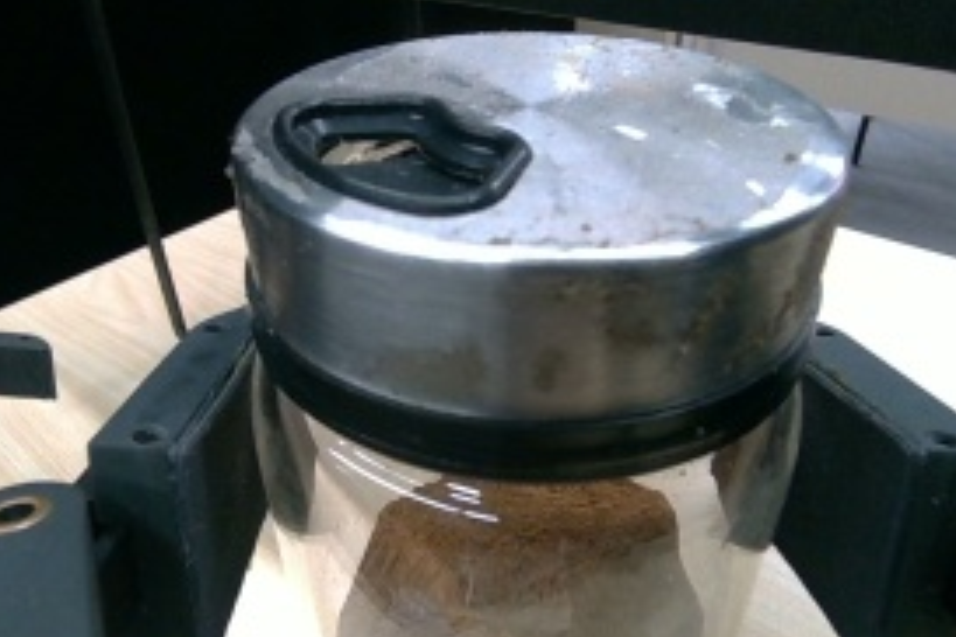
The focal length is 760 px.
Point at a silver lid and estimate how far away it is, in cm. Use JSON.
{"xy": [593, 295], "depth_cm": 4.6}
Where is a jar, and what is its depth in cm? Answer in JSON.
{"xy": [537, 201], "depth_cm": 4.9}
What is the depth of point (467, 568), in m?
0.059
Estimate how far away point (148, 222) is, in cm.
37.7
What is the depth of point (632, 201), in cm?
4.9
